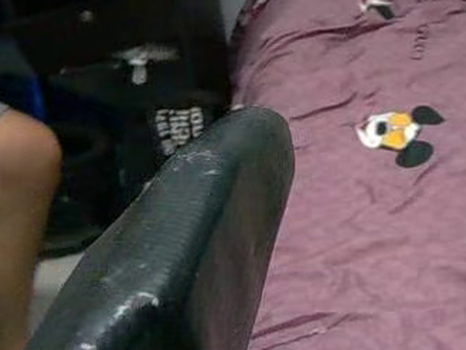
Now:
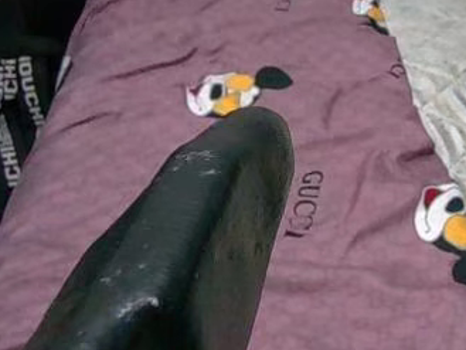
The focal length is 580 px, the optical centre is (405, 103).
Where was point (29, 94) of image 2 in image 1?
hidden
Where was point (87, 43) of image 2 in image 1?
[261, 92]
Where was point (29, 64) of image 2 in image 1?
[199, 114]
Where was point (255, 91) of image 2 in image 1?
[415, 127]
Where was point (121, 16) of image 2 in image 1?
[284, 69]
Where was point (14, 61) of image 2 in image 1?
[187, 112]
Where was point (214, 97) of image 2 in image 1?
[380, 132]
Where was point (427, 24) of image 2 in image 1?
out of view
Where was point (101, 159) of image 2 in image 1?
[300, 184]
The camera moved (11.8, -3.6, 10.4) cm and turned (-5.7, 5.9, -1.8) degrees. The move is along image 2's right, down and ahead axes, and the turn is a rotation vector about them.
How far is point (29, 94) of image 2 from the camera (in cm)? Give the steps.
Same point in image 1: hidden, so can't triangulate
Estimated depth ≈ 97.1 cm
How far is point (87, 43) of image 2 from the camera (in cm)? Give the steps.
Same point in image 1: (261, 92)
Lens distortion: small
Corrected for the turn = (261, 92) rotated by (5.7, -5.9, 1.8) degrees = (196, 27)
Disparity in x = 196 - 87 = 109 px
Pixels from centre = 196 - 405 = -209 px
Depth = (focal length · move right - pixels from centre · move ahead) / disparity = (580 · 11.8 - (-209) · 10.4) / 109 = (6844 - (-2173.6)) / 109 = 9017.6 / 109 = 82.7 cm
